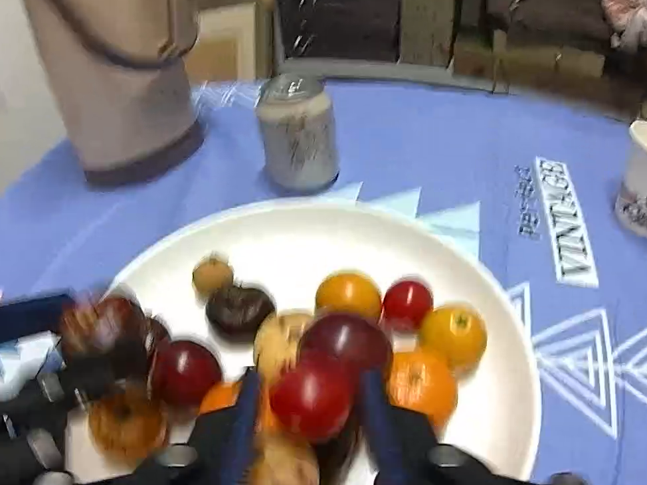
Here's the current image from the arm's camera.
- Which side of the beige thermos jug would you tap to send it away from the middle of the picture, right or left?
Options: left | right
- right
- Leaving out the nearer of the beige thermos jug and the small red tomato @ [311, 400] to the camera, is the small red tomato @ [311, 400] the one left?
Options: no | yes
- no
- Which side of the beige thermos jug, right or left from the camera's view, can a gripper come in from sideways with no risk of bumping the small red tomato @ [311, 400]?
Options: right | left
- left
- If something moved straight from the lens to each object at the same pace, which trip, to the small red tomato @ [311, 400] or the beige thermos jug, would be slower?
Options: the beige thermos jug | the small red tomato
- the beige thermos jug
